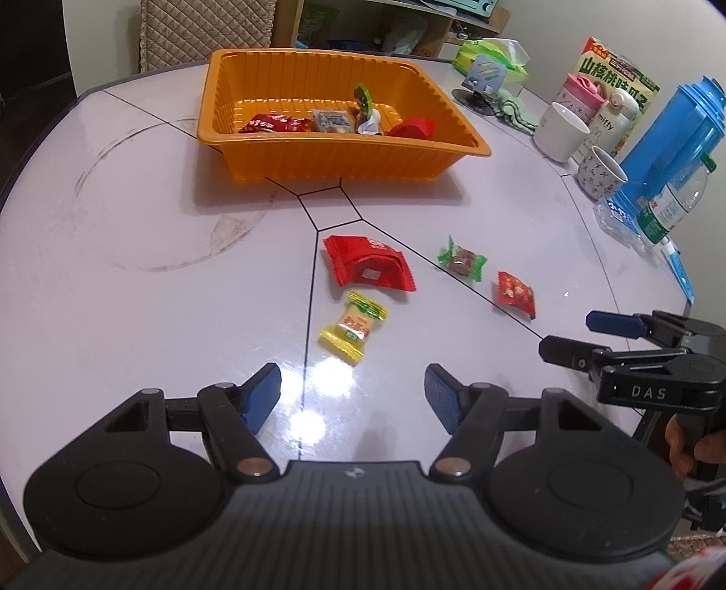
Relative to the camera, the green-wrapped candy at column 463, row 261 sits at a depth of 28.5 cm.
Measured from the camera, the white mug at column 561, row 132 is 44.5 cm away.
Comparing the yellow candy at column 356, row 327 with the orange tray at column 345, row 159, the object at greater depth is the orange tray.
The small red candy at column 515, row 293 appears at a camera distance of 27.9 cm.
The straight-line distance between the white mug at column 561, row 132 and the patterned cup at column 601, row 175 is 9.9 cm.
